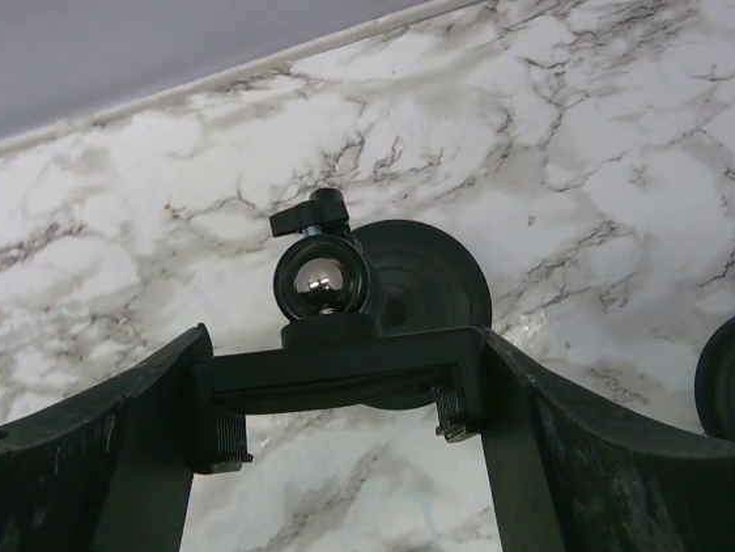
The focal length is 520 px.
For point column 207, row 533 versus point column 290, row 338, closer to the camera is point column 290, row 338.
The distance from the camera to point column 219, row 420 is 13 cm.
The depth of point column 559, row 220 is 34 cm.
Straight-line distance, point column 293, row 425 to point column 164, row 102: 25 cm.
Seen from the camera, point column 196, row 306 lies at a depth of 35 cm.
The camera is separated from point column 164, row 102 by 38 cm.
